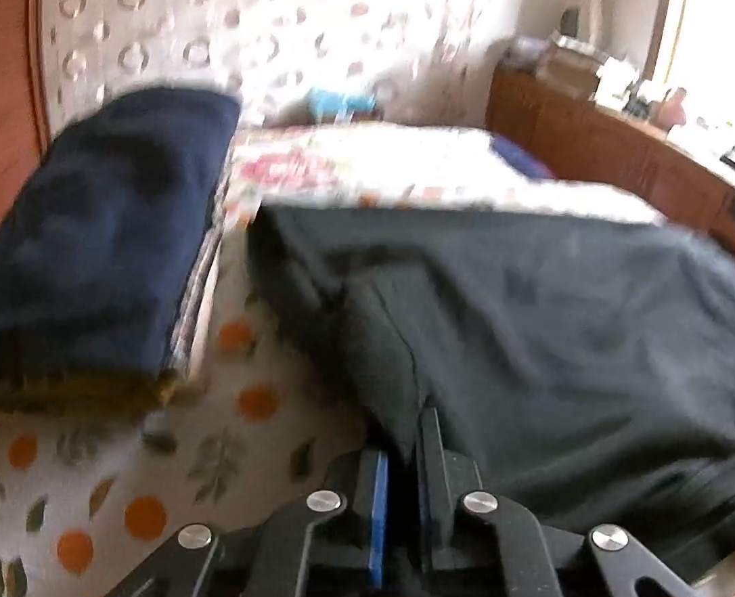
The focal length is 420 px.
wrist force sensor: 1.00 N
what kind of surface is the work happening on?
A bed with a patterned sheet.
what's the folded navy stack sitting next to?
It's next to the dark grey cloth that the gripper is holding.
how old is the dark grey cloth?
Can't tell from a photo.
Camera-wise, the spot at pixel column 560, row 545 or the spot at pixel column 537, row 310, which is closer?
the spot at pixel column 560, row 545
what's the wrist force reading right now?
The wrist force sensor reads 1.00 N.
